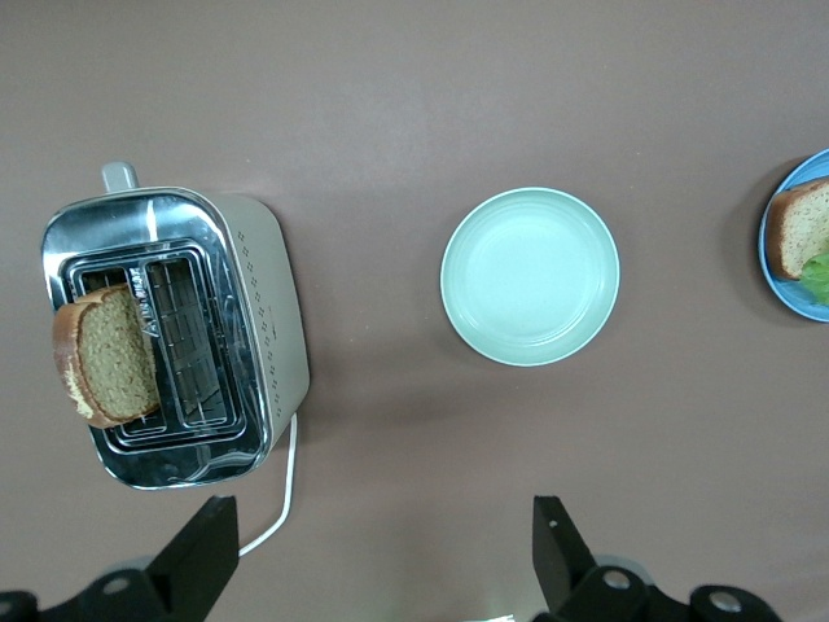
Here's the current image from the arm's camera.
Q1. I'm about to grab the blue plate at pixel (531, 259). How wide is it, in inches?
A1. 7.8 in or so.

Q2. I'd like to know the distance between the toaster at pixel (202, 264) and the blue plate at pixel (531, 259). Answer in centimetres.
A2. That's roughly 34.7 cm.

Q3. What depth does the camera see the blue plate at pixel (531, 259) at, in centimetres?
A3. It's about 56.9 cm away.

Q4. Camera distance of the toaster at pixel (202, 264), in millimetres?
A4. Around 393 mm.

